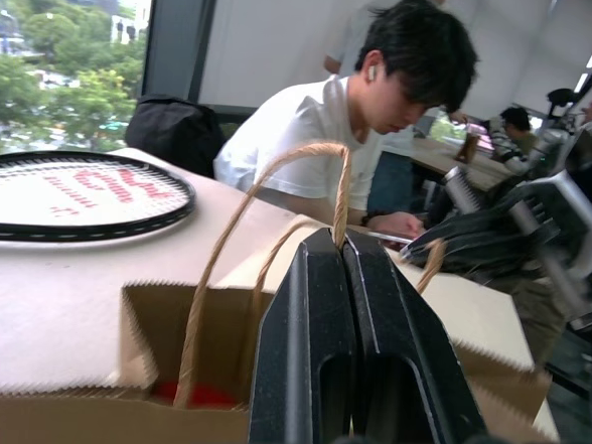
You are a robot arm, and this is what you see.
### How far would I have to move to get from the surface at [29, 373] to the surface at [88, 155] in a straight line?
about 41.2 centimeters

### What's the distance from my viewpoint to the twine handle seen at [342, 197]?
about 10.9 centimeters

